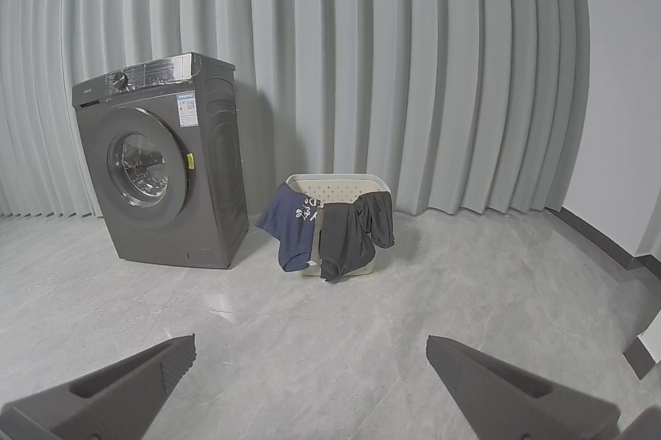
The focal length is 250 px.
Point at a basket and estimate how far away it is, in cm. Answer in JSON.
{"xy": [327, 187], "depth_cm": 107.5}
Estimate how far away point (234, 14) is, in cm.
100.4
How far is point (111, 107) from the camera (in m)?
0.736
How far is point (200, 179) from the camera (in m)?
0.844
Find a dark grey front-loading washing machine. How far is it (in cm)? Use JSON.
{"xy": [158, 123], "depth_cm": 72.5}
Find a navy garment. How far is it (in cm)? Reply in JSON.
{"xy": [289, 218], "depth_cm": 83.1}
